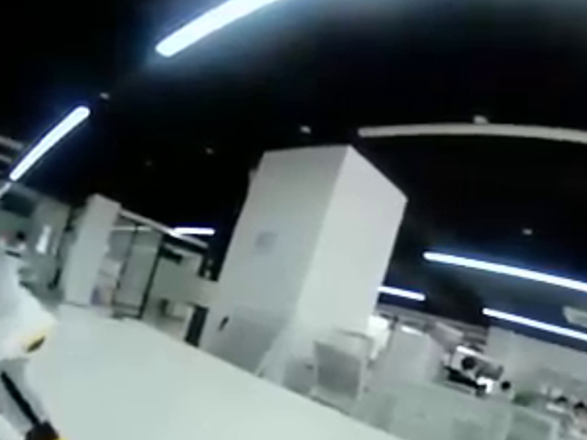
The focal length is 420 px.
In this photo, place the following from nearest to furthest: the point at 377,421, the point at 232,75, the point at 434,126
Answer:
1. the point at 377,421
2. the point at 434,126
3. the point at 232,75

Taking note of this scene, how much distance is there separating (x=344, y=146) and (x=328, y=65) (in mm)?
935

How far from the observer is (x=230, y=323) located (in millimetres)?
2193

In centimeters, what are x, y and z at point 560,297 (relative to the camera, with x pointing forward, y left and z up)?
(419.7, -321.6, -73.7)

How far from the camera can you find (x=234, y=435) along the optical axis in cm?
61.8

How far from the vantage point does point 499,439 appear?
0.86 meters

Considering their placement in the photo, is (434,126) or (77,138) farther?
(77,138)

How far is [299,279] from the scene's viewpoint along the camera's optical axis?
10.765 feet

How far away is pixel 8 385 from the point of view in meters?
0.28

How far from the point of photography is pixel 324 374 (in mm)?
2747

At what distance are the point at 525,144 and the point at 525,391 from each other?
10.582ft

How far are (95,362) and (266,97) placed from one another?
2.99m

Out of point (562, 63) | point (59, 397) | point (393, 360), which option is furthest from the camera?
point (393, 360)

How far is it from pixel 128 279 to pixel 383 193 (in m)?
3.89

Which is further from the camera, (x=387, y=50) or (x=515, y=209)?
(x=515, y=209)

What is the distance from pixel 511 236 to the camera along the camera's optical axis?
13.141ft

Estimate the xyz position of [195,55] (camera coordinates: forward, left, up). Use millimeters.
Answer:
(3177, 800, 1402)

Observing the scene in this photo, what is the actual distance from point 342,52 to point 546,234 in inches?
104.48

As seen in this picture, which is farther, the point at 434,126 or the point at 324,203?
the point at 324,203

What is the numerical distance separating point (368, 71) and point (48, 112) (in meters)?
4.09

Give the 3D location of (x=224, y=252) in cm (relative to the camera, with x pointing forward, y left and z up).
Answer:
(449.6, 75.0, -33.9)

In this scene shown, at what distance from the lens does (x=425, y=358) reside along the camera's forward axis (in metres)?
2.42

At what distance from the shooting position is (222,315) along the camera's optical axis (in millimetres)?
3692
